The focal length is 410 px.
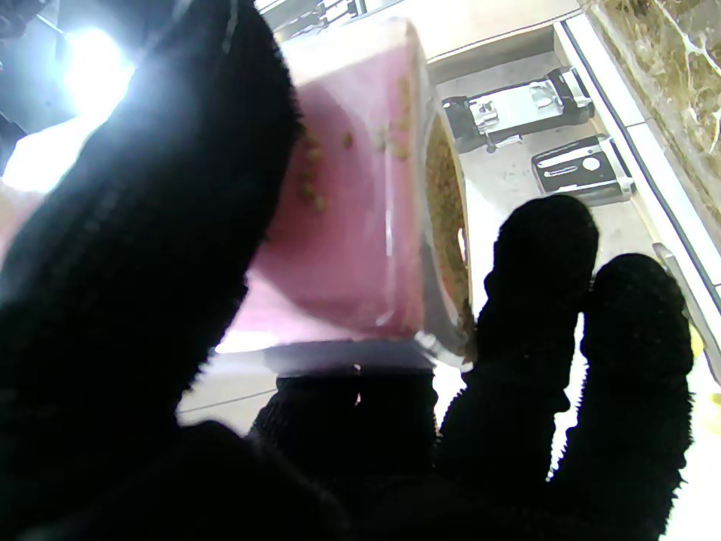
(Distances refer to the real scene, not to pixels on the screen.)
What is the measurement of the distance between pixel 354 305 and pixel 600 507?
0.071 meters

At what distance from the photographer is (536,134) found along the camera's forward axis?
2.144ft

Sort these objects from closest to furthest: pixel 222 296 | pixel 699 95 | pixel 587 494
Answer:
1. pixel 222 296
2. pixel 587 494
3. pixel 699 95

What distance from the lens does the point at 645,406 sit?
9.2 centimetres

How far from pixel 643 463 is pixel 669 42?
0.491m

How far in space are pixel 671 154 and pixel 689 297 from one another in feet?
0.624

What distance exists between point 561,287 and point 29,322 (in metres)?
0.099

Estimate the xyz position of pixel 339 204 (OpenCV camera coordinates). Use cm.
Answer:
(-0.4, -1.2, 7.4)

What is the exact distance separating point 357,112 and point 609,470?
9.3 cm

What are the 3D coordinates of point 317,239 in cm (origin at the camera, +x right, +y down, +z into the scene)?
(-0.8, -0.6, 7.5)

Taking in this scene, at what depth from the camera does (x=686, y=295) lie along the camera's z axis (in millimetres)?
468

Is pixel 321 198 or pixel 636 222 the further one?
pixel 636 222

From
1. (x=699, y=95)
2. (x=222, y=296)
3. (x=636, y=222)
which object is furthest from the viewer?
(x=636, y=222)

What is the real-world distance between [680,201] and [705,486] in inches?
13.04

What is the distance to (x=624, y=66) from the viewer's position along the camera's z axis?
58.9 centimetres

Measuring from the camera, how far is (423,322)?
7.4cm

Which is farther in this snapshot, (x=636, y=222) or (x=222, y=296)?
(x=636, y=222)

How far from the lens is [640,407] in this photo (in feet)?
0.301

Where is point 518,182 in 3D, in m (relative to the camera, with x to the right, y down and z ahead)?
(0.236, -0.130, 0.617)

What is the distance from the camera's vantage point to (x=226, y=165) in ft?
0.181

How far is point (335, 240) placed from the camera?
74 mm

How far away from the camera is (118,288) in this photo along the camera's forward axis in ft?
0.157

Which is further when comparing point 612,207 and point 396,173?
point 612,207
